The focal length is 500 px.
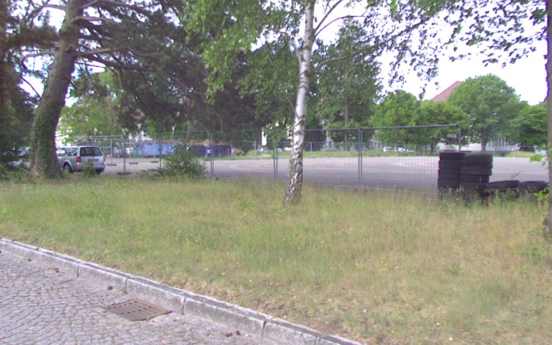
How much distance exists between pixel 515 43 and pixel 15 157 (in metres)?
23.1

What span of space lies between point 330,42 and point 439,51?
296 centimetres

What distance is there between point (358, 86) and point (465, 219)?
3397 mm

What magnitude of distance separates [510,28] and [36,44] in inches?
437

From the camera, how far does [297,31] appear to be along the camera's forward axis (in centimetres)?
1018

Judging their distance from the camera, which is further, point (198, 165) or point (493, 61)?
point (198, 165)

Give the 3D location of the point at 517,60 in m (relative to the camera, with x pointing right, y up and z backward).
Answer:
(3.42, 1.54, -7.05)

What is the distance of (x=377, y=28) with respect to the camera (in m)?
10.2

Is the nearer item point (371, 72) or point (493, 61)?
point (493, 61)

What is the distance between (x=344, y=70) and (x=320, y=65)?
801 millimetres

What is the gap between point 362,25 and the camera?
36.5 feet

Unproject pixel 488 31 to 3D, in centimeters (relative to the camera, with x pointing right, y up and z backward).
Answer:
(271, 174, -629)

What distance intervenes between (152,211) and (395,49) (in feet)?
19.5

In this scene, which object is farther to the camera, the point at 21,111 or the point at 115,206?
the point at 21,111

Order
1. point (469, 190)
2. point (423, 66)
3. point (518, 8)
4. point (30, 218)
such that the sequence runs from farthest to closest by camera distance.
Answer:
point (469, 190) → point (423, 66) → point (30, 218) → point (518, 8)

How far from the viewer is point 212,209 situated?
10177 mm

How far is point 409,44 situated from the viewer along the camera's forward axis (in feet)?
34.8

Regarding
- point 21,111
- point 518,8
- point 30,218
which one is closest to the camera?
point 518,8

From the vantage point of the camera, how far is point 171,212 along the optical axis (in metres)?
8.88

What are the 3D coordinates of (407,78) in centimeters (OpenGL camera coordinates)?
(273, 189, -1030)

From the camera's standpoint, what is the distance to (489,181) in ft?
37.7

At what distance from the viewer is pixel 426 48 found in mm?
9415

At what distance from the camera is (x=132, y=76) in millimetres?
22778
